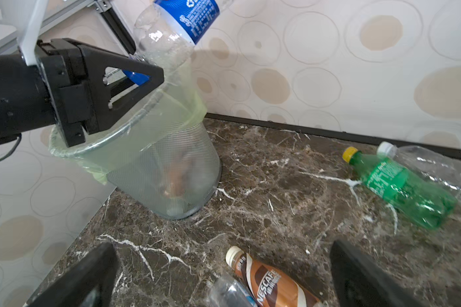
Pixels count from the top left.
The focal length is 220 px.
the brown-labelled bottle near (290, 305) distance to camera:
29.3 centimetres
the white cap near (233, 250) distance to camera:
39.8 centimetres
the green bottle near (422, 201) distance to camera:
32.1 centimetres
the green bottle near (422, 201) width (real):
5.8 centimetres
